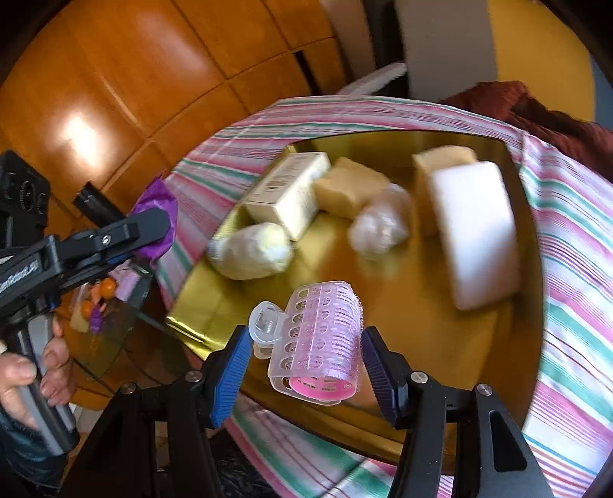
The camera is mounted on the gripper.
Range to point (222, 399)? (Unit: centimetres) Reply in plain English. From where the picture was taken, point (222, 399) is about 7.0 centimetres away.
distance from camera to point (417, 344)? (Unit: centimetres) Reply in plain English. Measured from the camera, point (417, 344) is 15.2 centimetres away.
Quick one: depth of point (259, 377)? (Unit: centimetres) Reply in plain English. The distance from the camera to point (259, 377) is 18.3 centimetres.
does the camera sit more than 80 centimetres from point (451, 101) no
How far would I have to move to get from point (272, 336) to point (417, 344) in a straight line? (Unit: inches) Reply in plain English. Going straight from point (272, 336) to point (417, 344) covers 4.1 inches.
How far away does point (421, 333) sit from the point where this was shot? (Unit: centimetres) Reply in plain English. Point (421, 333) is at a depth of 15.5 centimetres.
